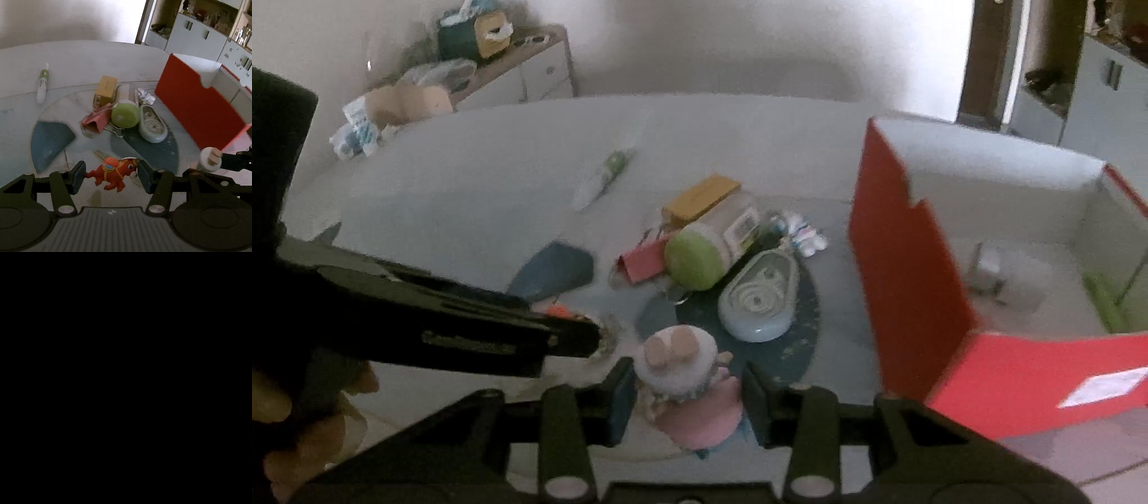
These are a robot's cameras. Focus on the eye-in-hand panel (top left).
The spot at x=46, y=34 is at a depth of 83.4cm.
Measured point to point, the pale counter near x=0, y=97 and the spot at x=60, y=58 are 19.7cm apart.
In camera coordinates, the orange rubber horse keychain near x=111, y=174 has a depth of 13.7cm.
